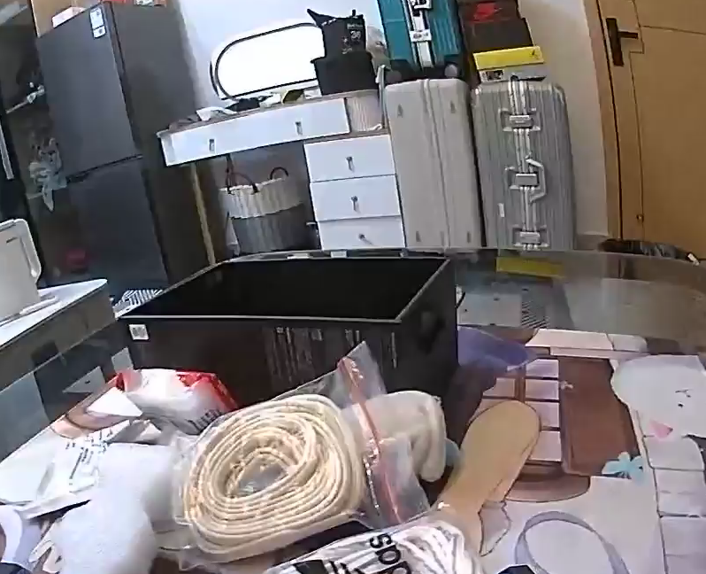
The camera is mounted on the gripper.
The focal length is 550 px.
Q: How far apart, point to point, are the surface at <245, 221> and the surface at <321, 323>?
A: Straight line: 209.6 cm.
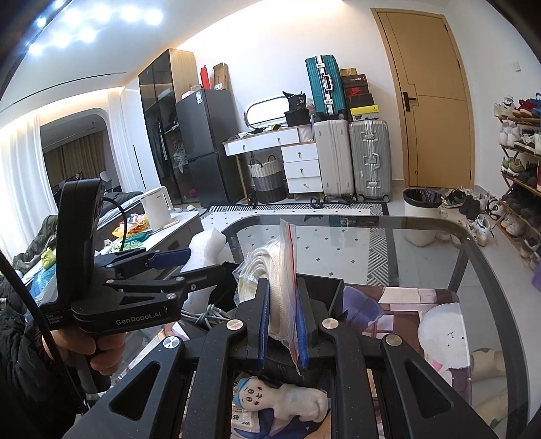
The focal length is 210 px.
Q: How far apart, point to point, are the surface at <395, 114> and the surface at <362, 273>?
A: Straight line: 212.4 cm.
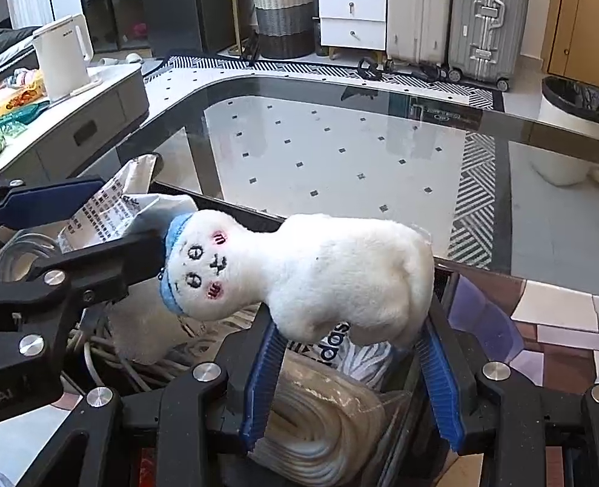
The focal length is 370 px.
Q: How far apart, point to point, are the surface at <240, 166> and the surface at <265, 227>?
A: Straight line: 21.2 cm.
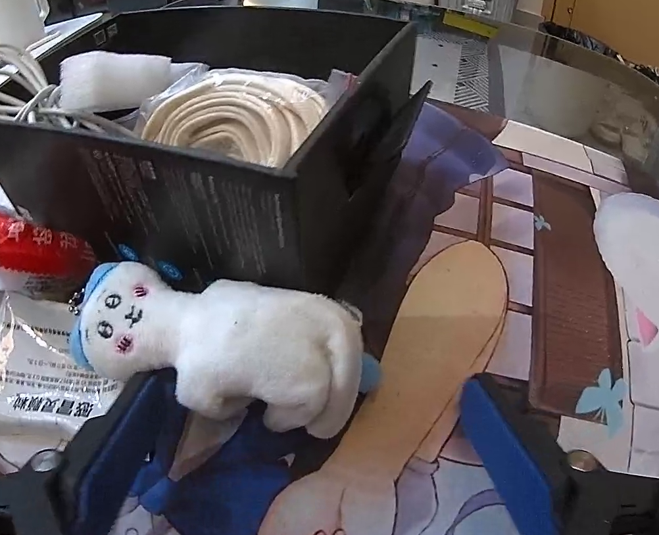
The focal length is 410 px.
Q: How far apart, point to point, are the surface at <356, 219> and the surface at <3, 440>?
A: Straight line: 16.1 cm.
